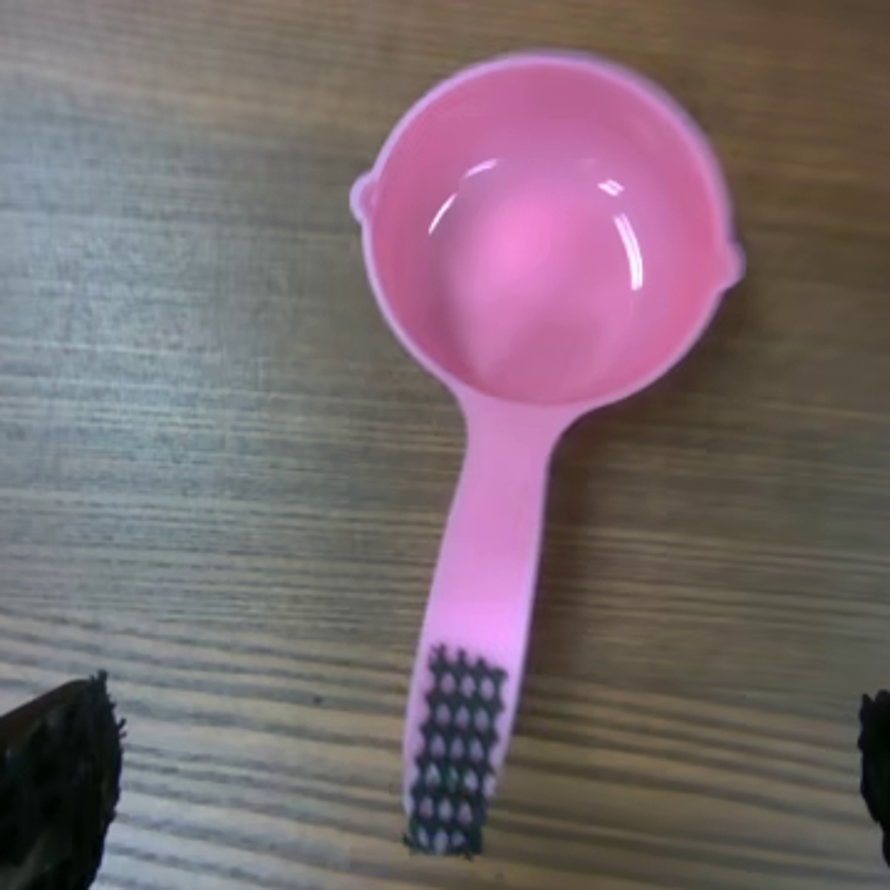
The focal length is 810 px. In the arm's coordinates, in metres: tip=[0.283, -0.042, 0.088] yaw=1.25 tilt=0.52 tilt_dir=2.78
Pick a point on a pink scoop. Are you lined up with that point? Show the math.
Pink scoop: pixel (544, 197)
Spot straight below the gripper: (496, 637)
Offset right in the image ~ 0.011 m
Offset up in the image ~ 0.098 m
Image right, in the arm's axes = (cos(yaw), sin(yaw)) = (cos(1.25), sin(1.25)) = (0.315, 0.949)
Image up, in the arm's axes = (-sin(yaw), cos(yaw)) = (-0.949, 0.315)
Move = offset right * image right + offset up * image up = 0.011 * (0.315, 0.949) + 0.098 * (-0.949, 0.315) = (-0.090, 0.041) m
Goal = tip + move = (0.283, -0.042) + (-0.090, 0.041) = (0.193, -0.001) m
Distance to move = sqrt((-0.090)**2 + 0.041**2) = 0.099 m
Lined up (within 0.02 m)? 0.099 >= 0.02, so no
